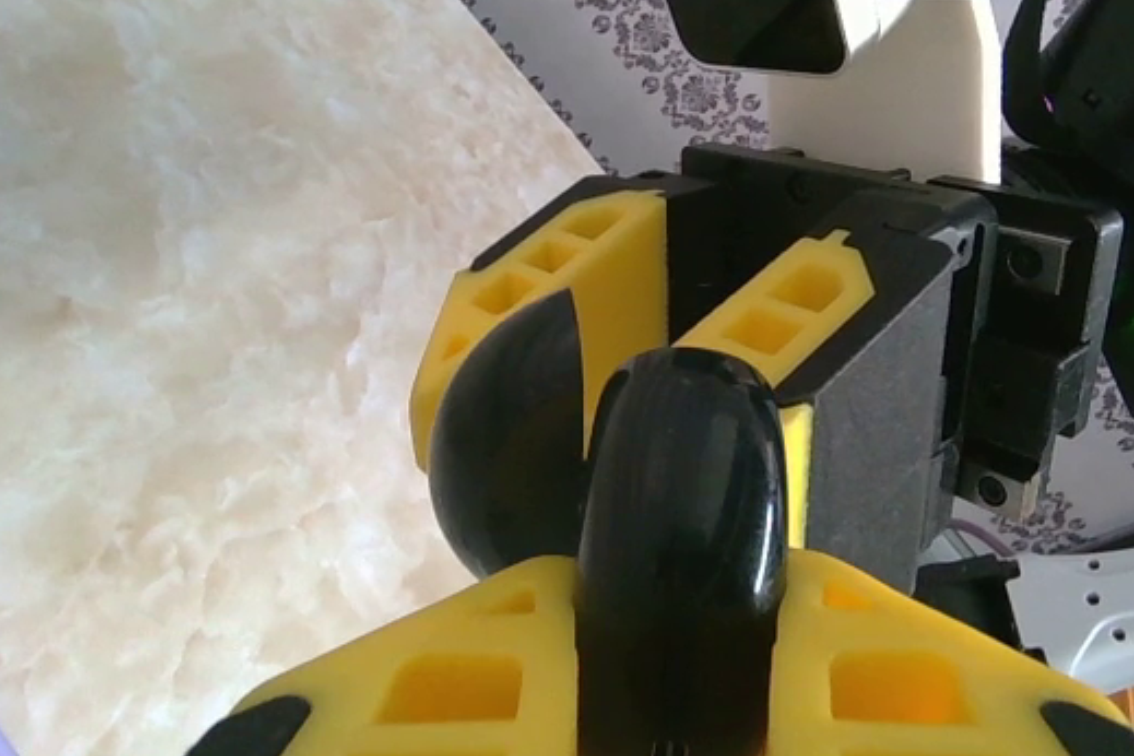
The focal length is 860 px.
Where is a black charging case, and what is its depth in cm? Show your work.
Location: (680, 573)
Opposite edges: (578, 565), (782, 582)
Apparent size = √((782 − 578)² + (582 − 565)²) = 205 px
True size ≈ 1.9 cm
Distance from the camera = focal length × true size / apparent size = 860 × 1.9 / 205 = 8.0 cm
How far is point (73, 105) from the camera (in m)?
0.348
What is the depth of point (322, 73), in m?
0.470
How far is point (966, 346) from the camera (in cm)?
14.7
